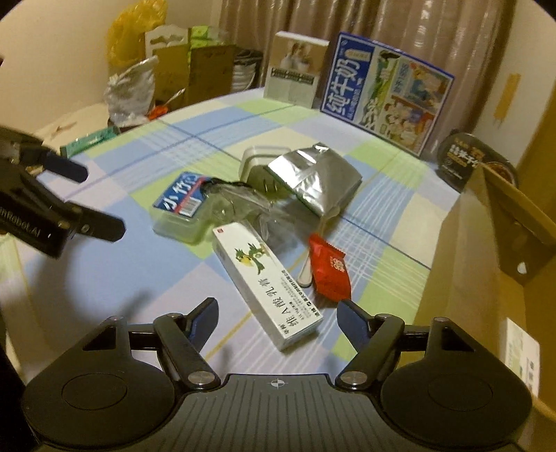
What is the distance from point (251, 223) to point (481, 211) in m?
0.223

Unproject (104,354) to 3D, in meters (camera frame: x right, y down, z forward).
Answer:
(-0.049, 0.032, 0.057)

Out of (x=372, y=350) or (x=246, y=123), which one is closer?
(x=372, y=350)

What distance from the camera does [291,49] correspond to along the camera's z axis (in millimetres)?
494

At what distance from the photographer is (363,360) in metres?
0.065

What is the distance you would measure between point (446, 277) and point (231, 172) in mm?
297

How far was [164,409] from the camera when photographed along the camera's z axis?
43mm

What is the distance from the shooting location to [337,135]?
509mm

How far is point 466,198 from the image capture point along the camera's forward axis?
0.263 metres

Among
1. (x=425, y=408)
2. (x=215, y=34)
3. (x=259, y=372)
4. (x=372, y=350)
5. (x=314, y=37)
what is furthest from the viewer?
(x=314, y=37)

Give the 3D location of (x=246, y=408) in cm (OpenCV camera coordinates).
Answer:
(-0.7, 3.6, 4.8)

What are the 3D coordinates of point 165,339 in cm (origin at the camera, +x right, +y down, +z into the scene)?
(-3.6, 3.2, 7.5)

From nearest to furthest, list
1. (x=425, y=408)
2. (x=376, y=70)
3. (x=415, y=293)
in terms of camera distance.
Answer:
(x=425, y=408)
(x=415, y=293)
(x=376, y=70)

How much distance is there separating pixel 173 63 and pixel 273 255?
1.175 meters

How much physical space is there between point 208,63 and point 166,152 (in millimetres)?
973

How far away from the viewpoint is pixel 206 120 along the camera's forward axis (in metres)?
0.464

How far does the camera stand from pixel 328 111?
57.9 centimetres

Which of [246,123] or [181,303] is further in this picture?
[246,123]

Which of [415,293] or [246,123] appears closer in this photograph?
[415,293]

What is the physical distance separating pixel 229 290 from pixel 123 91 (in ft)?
3.703

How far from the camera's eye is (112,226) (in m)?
0.153

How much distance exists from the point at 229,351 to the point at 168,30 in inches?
63.31

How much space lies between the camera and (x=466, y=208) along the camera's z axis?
247 mm
